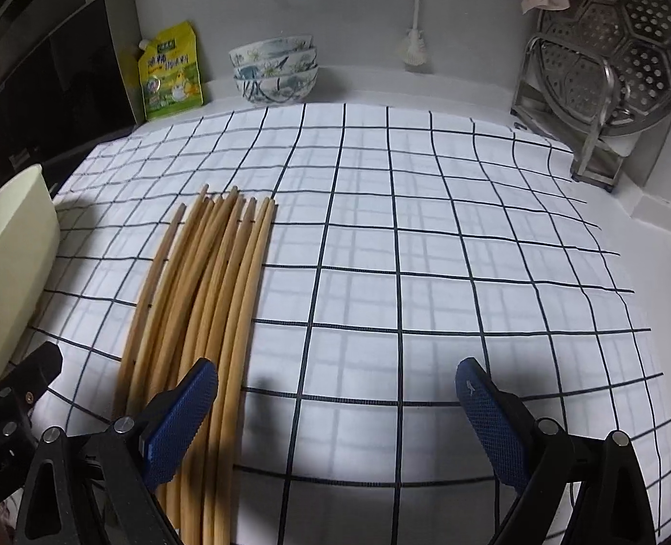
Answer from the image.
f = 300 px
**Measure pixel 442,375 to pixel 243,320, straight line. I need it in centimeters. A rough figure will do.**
roughly 11 centimeters

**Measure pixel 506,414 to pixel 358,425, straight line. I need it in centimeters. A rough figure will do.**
roughly 7 centimeters

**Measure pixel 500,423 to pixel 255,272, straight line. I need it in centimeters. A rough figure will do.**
roughly 15 centimeters

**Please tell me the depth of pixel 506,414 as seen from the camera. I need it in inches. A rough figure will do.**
roughly 3 inches

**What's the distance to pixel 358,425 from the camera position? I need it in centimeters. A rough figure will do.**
roughly 12 centimeters

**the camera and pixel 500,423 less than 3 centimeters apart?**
no

